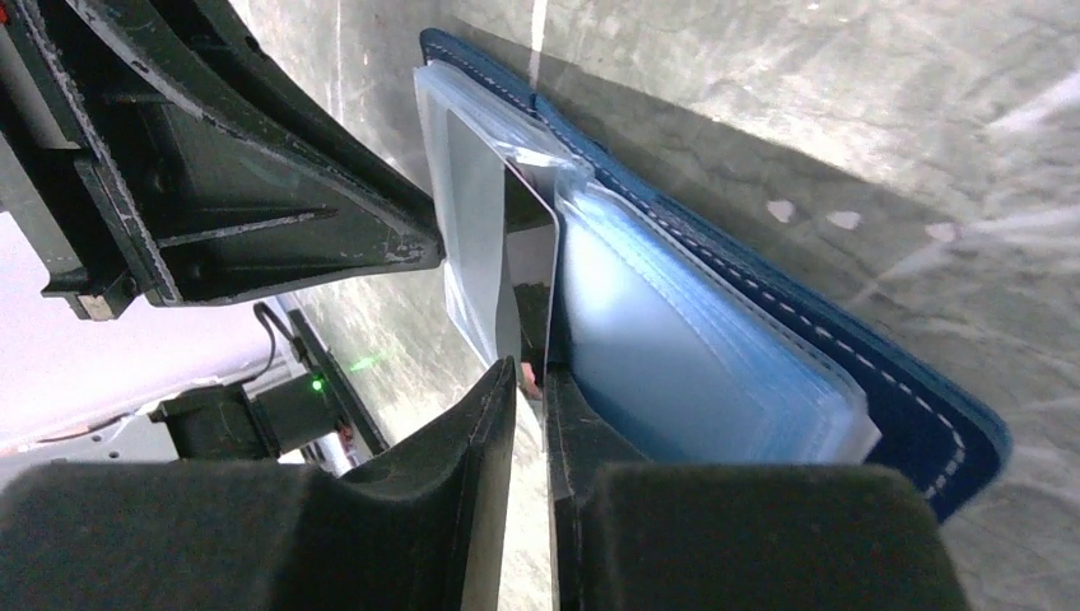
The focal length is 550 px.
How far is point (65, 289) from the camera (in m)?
0.147
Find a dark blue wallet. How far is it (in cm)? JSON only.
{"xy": [946, 444], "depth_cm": 8.1}
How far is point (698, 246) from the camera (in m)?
0.101
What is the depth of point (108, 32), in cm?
12.1
